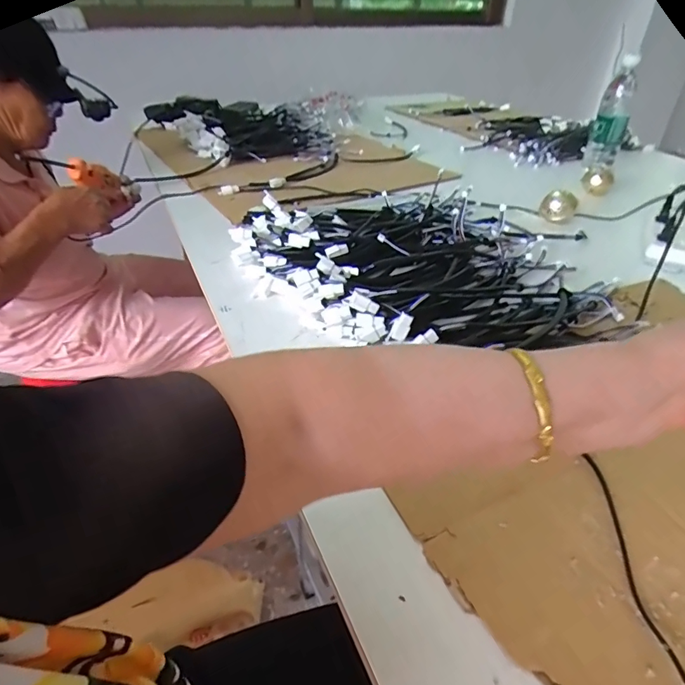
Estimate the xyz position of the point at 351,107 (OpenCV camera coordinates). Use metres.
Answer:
(0.028, -0.713, 1.391)

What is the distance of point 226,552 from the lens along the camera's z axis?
1.095m

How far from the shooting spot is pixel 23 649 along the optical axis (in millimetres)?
141

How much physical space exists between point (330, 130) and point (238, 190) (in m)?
0.513

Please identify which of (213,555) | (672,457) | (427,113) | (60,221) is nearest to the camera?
(672,457)

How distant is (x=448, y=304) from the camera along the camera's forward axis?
1.838 ft

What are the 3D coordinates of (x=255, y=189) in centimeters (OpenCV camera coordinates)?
(-17.2, -30.2, 90.6)

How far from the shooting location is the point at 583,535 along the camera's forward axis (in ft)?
1.077

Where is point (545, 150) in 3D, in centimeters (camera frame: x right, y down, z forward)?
(51.5, -48.6, 116.0)

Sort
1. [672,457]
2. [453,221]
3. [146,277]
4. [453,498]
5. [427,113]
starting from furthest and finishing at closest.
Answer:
1. [427,113]
2. [146,277]
3. [453,221]
4. [672,457]
5. [453,498]

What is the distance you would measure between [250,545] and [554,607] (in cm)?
97.0

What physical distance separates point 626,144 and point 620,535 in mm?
1292

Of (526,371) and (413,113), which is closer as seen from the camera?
(526,371)

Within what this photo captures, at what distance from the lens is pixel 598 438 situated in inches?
9.41

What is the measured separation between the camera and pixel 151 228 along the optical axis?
104.5cm

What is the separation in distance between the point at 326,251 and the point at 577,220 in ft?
1.564

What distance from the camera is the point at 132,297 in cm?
101.5

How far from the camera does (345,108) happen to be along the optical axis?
1355 mm

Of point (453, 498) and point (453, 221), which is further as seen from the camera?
point (453, 221)

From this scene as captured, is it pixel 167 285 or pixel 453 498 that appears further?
pixel 167 285

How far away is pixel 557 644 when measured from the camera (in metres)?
0.276

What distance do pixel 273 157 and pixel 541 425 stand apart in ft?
3.412

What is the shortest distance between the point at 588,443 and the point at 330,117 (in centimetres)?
132.6
